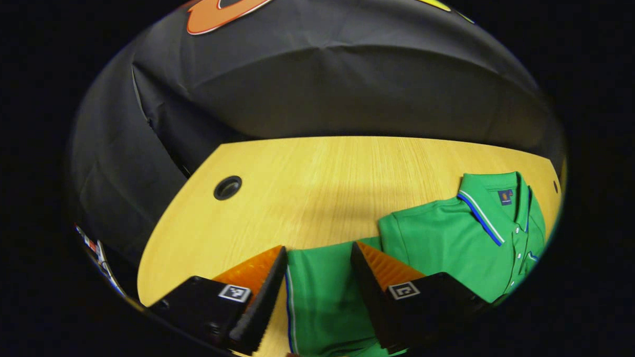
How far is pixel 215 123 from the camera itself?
32.9cm

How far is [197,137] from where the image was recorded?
36.7 centimetres

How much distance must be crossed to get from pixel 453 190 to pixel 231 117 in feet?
1.33

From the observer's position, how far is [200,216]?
0.18 metres

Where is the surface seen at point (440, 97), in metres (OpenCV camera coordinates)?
(0.187, -0.141, 0.175)

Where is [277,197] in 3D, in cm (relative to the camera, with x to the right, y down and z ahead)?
(-4.6, 2.5, 18.8)

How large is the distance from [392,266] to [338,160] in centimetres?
16.5

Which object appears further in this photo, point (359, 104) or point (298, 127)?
point (298, 127)

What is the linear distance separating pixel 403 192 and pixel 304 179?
117 mm

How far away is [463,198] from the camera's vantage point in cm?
13.6

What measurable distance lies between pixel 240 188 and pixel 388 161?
0.20 meters

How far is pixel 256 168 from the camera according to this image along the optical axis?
0.785ft

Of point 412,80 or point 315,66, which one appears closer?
point 412,80

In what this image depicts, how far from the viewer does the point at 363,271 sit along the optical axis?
0.10 metres

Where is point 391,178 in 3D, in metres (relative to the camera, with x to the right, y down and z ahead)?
(0.086, 0.000, 0.182)

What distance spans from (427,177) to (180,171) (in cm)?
63.3

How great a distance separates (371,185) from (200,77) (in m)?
0.38

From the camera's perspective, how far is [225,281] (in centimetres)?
7.1

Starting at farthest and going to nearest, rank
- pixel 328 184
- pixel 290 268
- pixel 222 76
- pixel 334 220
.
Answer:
pixel 222 76, pixel 328 184, pixel 334 220, pixel 290 268

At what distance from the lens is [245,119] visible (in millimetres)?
300

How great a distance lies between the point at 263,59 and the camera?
193 mm

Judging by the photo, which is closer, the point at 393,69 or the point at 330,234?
the point at 330,234

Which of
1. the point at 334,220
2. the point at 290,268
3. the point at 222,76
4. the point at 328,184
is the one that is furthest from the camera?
the point at 222,76
